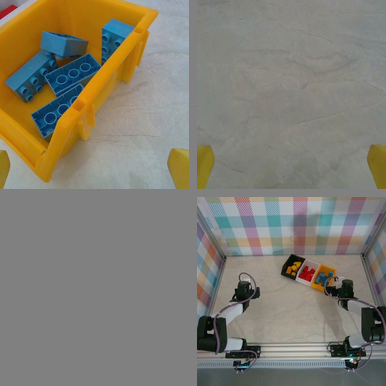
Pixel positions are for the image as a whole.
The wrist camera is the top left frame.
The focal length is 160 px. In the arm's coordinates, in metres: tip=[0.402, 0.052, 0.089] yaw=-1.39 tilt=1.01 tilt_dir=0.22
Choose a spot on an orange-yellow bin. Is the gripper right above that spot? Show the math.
Orange-yellow bin: pixel (92, 102)
Spot straight below the gripper: (92, 173)
Error right in the picture ≈ 0.003 m
Error up in the picture ≈ 0.038 m
Picture right, in the arm's axes = (cos(yaw), sin(yaw)) = (cos(-1.39), sin(-1.39)) = (0.180, -0.984)
Picture up, in the arm's axes = (-sin(yaw), cos(yaw)) = (0.984, 0.180)
Move = error right * picture right + error up * picture up = 0.003 * (0.180, -0.984) + 0.038 * (0.984, 0.180) = (0.038, 0.004) m
Goal = tip + move = (0.402, 0.052) + (0.038, 0.004) = (0.440, 0.056) m
Length of the move = sqrt(0.038^2 + 0.004^2) = 0.038 m
Lined up (within 0.02 m)? 0.038 >= 0.02, so no
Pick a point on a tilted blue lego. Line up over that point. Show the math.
Tilted blue lego: pixel (64, 44)
Spot straight below the gripper: (92, 173)
Error right in the picture ≈ -0.025 m
Error up in the picture ≈ 0.119 m
Picture right, in the arm's axes = (cos(yaw), sin(yaw)) = (cos(-1.39), sin(-1.39)) = (0.180, -0.984)
Picture up, in the arm's axes = (-sin(yaw), cos(yaw)) = (0.984, 0.180)
Move = error right * picture right + error up * picture up = -0.025 * (0.180, -0.984) + 0.119 * (0.984, 0.180) = (0.113, 0.046) m
Goal = tip + move = (0.402, 0.052) + (0.113, 0.046) = (0.515, 0.098) m
Length of the move = sqrt(0.113^2 + 0.046^2) = 0.122 m
Lined up before moving (within 0.02 m)? 0.122 >= 0.02, so no
